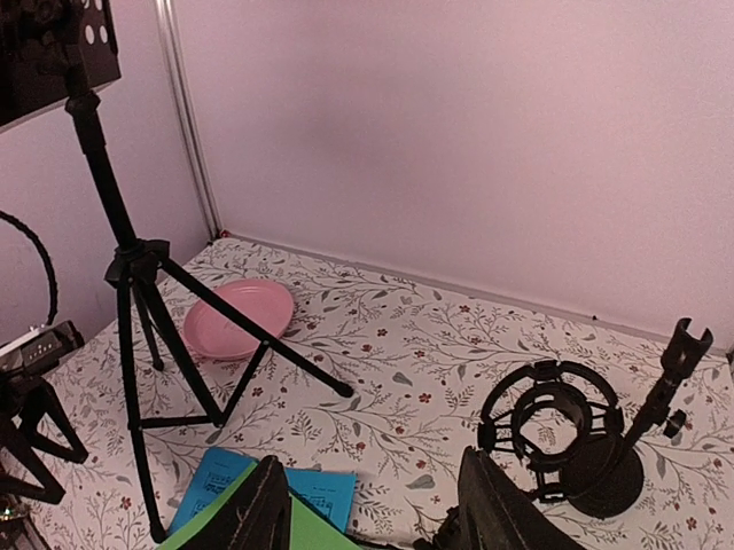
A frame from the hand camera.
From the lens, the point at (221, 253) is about 33 inches away.
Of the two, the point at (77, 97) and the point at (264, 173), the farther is the point at (264, 173).
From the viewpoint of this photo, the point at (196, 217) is 36 inches away.
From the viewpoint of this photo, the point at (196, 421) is 17 inches away.
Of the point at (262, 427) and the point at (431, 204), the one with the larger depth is the point at (431, 204).
